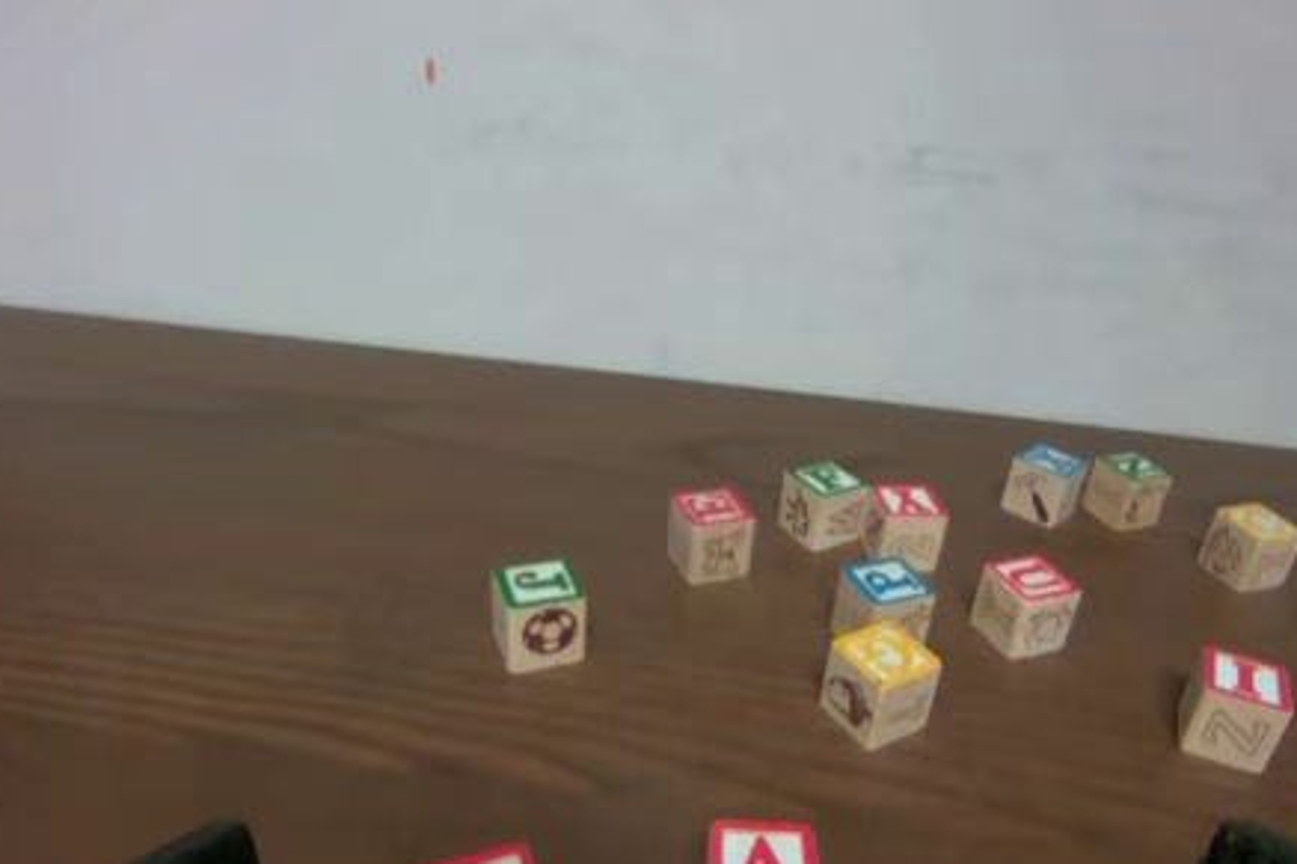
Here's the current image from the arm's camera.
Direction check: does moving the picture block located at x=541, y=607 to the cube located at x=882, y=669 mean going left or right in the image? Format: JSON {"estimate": "right"}
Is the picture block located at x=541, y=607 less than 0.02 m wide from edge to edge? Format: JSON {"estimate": false}
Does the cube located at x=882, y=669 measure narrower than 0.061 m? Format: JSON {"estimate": true}
